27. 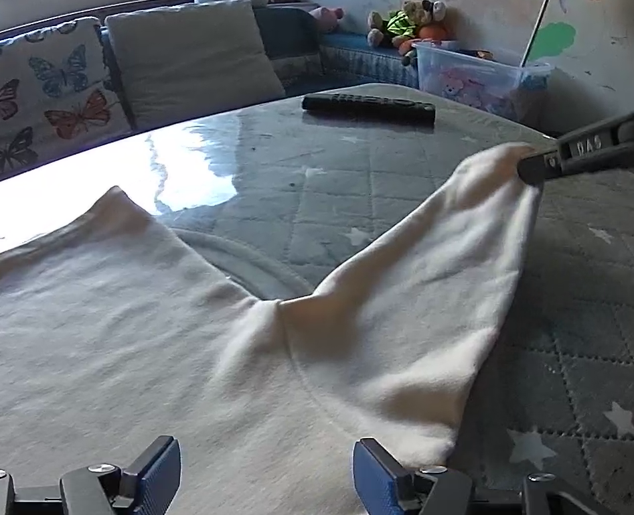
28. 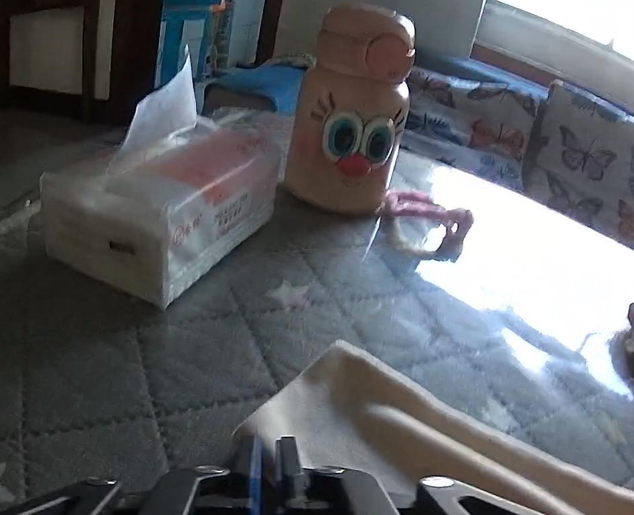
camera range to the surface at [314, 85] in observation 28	13.4 inches
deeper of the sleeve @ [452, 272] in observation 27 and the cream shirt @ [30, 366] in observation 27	the sleeve
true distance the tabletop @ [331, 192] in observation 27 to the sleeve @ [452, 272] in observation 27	5.7 inches
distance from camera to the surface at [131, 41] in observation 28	88.9 inches
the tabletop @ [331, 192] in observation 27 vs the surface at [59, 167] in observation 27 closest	the tabletop @ [331, 192] in observation 27
